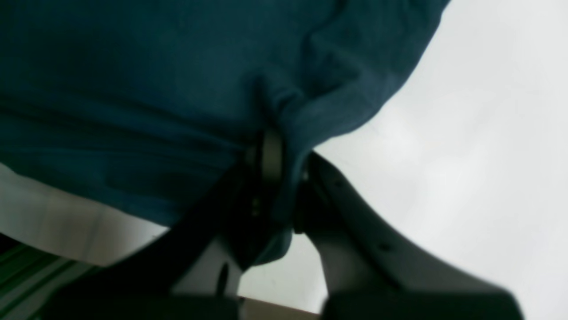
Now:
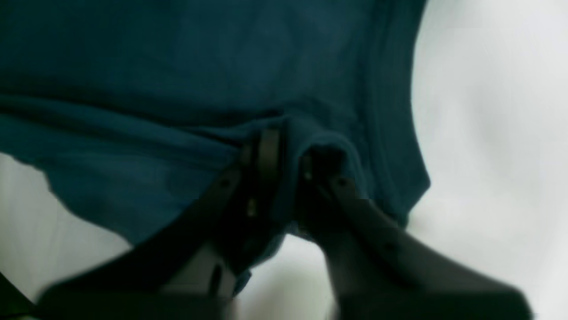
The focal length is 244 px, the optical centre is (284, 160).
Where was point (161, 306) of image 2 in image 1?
on the gripper
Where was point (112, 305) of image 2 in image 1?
on the gripper
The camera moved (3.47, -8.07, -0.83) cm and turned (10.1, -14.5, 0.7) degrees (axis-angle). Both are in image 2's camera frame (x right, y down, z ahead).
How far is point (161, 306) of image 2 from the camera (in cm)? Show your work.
Match in image 1: it moves with the camera, so can't triangulate
Depth ~ 3.9 cm
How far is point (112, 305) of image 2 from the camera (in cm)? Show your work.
Match in image 1: it moves with the camera, so can't triangulate
Depth ~ 3.9 cm
